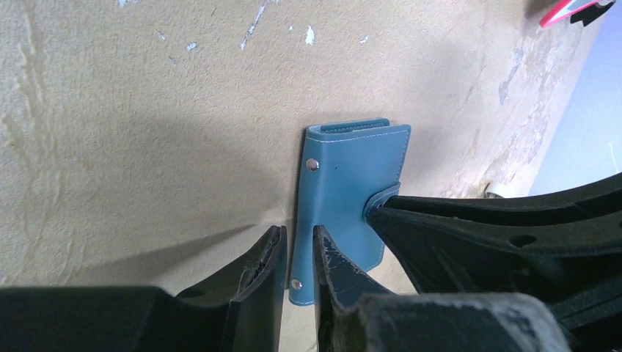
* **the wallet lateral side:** right
